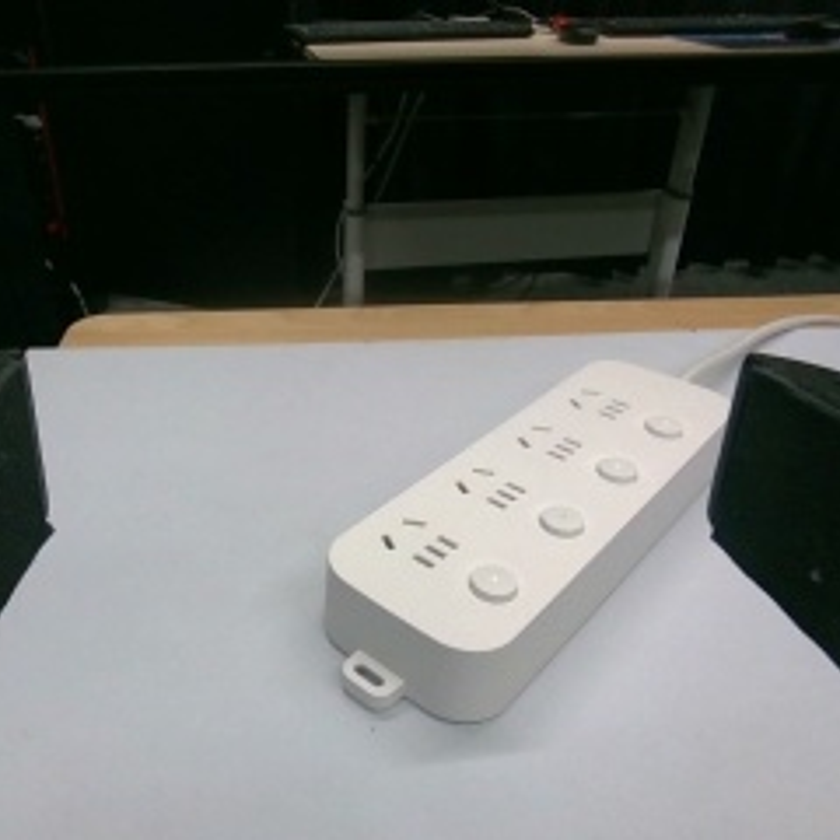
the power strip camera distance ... 24.4 centimetres
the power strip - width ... 7.4 centimetres
